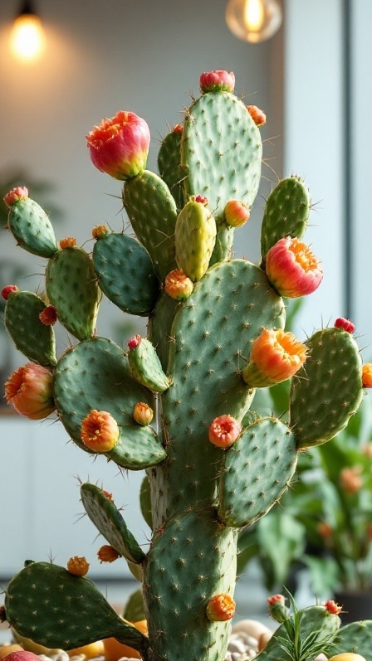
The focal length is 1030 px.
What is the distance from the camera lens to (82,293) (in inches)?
49.4

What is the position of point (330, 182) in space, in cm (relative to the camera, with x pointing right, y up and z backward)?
(64, 66, -459)

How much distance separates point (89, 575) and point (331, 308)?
1566mm

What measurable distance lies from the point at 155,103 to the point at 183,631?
404 centimetres

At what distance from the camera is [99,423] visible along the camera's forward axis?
3.60ft

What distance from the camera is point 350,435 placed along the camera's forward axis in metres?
3.54

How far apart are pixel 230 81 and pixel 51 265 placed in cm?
34

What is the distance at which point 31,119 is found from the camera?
494 centimetres

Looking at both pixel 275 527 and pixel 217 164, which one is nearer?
pixel 217 164

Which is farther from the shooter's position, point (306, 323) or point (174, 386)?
point (306, 323)

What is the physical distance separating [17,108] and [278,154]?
127cm

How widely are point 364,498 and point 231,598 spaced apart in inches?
90.7

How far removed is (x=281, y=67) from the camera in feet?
15.4

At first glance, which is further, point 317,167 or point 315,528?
point 317,167

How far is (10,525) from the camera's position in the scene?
4.39 m

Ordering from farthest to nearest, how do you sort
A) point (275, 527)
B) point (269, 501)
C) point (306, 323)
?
1. point (306, 323)
2. point (275, 527)
3. point (269, 501)

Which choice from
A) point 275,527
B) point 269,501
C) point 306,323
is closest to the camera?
point 269,501

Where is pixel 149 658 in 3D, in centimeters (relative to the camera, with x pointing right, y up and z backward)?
(-4, -40, -124)

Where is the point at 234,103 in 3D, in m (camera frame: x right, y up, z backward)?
(0.06, 0.29, -1.32)

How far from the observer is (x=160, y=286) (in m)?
1.30

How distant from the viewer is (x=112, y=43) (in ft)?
16.3

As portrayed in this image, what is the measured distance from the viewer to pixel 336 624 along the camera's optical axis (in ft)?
4.23

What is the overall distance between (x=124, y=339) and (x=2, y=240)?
0.75 m
